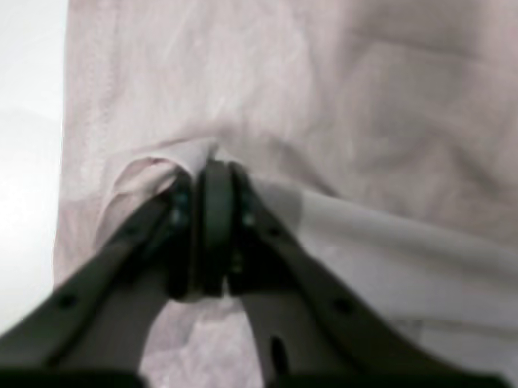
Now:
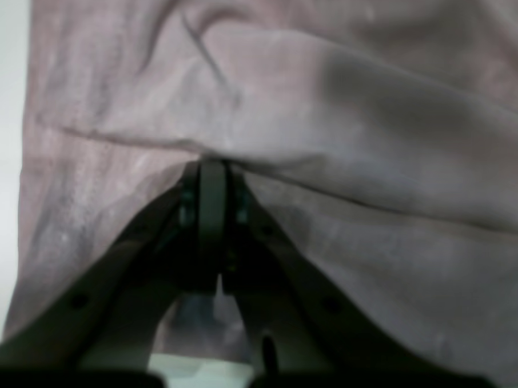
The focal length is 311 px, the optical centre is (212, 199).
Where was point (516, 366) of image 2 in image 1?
out of view
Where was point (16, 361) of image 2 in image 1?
on the gripper
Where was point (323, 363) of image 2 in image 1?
on the gripper
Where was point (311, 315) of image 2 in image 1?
on the gripper
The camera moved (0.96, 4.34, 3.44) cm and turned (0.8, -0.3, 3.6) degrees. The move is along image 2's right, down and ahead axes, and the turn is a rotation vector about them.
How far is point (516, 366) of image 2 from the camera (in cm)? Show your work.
In image 1: out of view, so can't triangulate
Estimated depth ≈ 14.8 cm
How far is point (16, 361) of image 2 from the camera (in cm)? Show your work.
In image 1: it moves with the camera, so can't triangulate
Estimated depth ≈ 5.0 cm
